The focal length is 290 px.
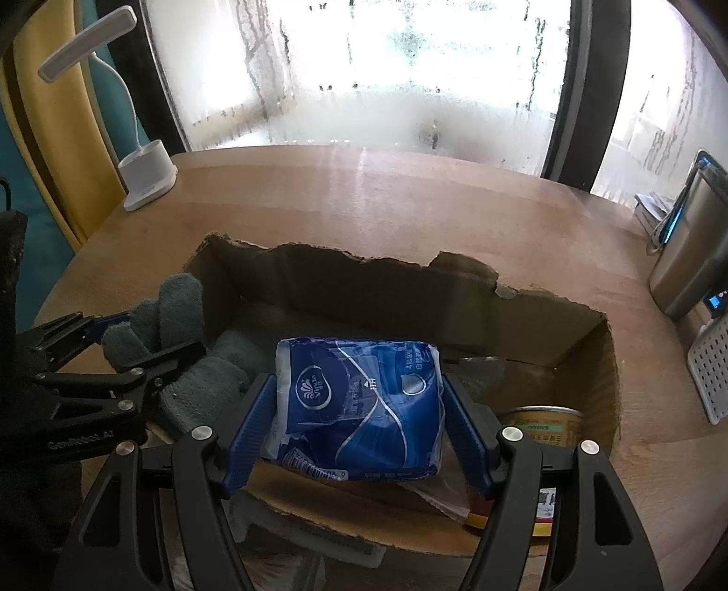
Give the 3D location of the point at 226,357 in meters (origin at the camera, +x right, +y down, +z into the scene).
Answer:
(-0.079, 0.035, 0.150)

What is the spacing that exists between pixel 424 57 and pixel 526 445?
17.67 inches

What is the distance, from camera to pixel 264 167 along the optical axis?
372 mm

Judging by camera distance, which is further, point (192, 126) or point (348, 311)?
point (192, 126)

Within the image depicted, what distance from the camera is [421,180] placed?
0.33 metres

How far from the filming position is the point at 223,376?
0.450ft

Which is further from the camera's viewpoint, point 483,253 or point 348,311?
point 483,253

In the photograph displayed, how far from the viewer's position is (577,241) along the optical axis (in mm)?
256

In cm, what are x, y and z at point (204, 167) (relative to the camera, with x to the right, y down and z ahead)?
(-26.7, -21.8, 40.0)

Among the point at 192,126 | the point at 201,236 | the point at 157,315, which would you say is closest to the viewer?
the point at 157,315

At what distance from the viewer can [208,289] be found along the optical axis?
0.605 feet

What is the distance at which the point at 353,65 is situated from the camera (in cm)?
33.3

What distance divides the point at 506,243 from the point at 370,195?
0.507 feet

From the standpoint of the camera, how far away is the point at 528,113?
319mm

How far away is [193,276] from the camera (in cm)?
16.7

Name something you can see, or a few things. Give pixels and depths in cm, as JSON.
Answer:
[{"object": "white gooseneck desk lamp", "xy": [146, 177], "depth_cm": 34.7}, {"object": "torn-edged corrugated cardboard box", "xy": [360, 293], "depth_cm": 17.1}, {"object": "round tin can", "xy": [547, 429], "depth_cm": 10.1}, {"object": "soft blue plastic tissue pack", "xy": [360, 405], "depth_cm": 10.3}, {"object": "round wooden table", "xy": [407, 205], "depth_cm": 29.7}]

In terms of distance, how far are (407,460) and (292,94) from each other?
51.9 centimetres

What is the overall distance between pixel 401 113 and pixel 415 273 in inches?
14.41
